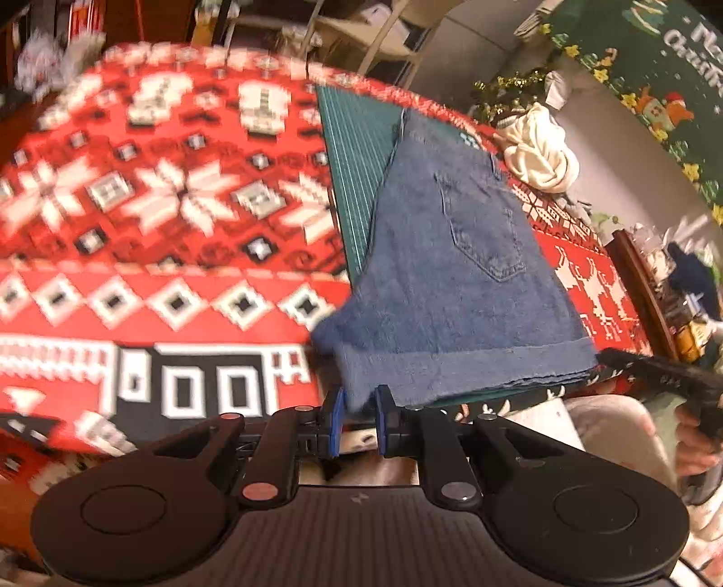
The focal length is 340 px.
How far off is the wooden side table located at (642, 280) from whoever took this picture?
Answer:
~71.4 cm
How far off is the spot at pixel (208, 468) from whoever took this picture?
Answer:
~6.1 cm
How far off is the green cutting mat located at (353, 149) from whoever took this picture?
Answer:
~34.4 cm
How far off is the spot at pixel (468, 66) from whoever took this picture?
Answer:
~139.1 cm
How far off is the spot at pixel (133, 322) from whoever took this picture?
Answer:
~17.1 cm
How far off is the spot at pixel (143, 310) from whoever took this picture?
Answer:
~17.8 cm
